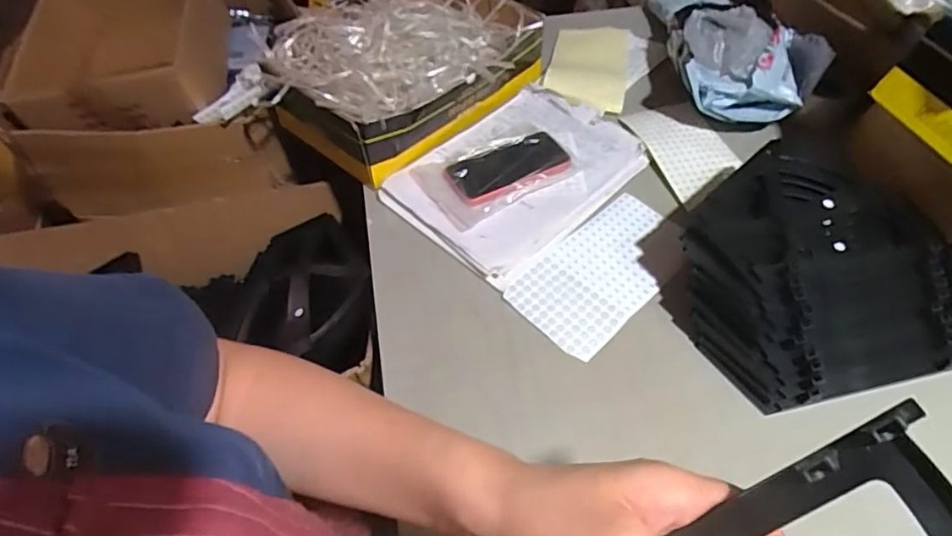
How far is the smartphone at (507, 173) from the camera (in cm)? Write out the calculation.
Edge pixels: (453, 190), (566, 151)
True size across the view ≈ 15.6 cm
Apparent size = √((566 - 453)² + (190 - 151)²) = 120 px
Focal length ≈ 570 px
Distance from the camera = focal length · true size / apparent size = 570 · 15.6 / 120 = 74.1 cm
